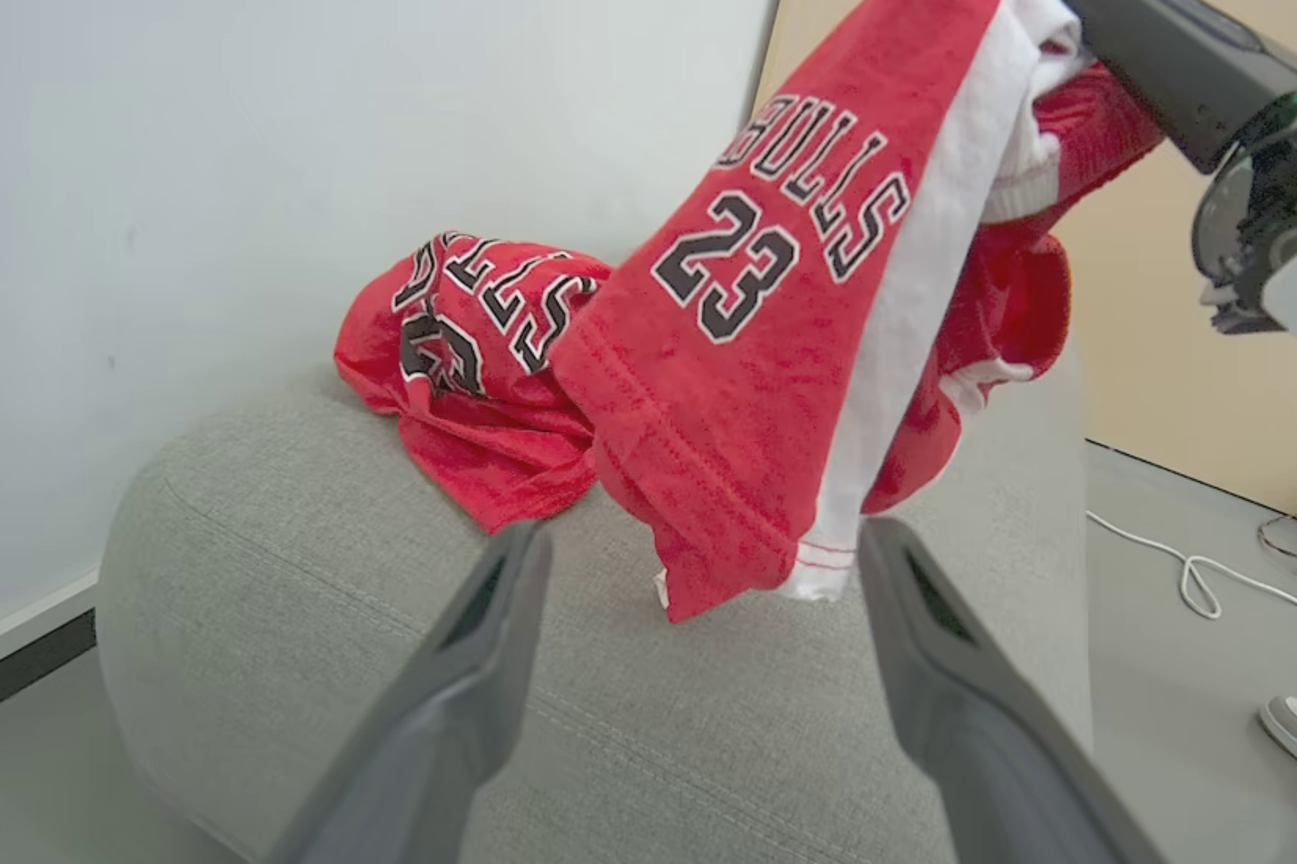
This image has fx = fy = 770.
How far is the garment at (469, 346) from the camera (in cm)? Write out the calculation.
Physical size ≈ 14.4 cm
Endpoints: (458, 502), (478, 237)
Apparent size = √((478 - 458)² + (502 - 237)²) = 266 px
Distance = focal length × physical size / apparent size = 770 × 14.4 / 266 = 41.7 cm
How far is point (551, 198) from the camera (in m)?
1.055
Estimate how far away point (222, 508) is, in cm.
39.4
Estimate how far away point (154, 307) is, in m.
0.608
